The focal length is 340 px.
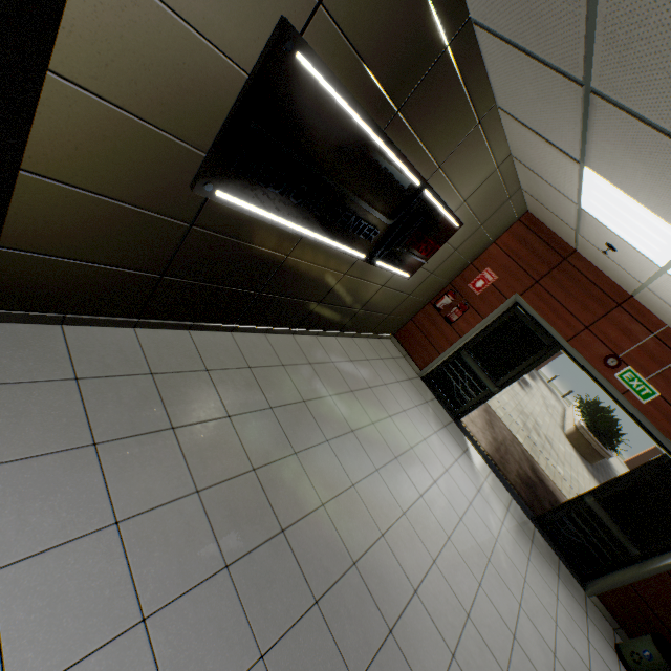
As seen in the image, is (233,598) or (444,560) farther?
(444,560)

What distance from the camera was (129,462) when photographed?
7.01 feet

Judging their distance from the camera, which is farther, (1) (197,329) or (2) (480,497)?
(2) (480,497)

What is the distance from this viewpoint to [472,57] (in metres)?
2.59

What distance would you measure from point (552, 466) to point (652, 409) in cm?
721

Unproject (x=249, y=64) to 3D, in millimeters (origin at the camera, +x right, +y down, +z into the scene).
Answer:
(-472, -1480, 1832)

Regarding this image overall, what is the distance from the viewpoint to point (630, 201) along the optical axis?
2.61m

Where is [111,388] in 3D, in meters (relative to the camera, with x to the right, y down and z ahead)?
(-1.59, 0.38, 2.39)

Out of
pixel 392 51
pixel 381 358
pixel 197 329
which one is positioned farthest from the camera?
pixel 381 358

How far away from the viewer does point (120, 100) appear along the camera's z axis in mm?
1655

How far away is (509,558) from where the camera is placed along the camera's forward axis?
14.1 ft

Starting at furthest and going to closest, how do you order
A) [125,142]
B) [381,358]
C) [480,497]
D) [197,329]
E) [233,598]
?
[381,358] > [480,497] > [197,329] > [233,598] > [125,142]

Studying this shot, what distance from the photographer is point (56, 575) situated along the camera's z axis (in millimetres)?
1597

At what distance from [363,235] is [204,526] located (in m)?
2.89

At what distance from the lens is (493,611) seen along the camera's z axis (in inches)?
135

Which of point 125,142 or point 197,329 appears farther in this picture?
point 197,329

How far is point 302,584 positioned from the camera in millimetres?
2334

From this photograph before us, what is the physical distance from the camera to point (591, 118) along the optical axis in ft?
7.02

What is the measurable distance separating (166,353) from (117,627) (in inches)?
72.8

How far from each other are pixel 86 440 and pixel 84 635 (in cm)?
98

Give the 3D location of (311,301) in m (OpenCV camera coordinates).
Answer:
(-0.29, -0.42, 4.14)

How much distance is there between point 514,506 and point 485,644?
2.81 metres

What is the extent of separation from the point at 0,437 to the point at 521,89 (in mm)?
4076
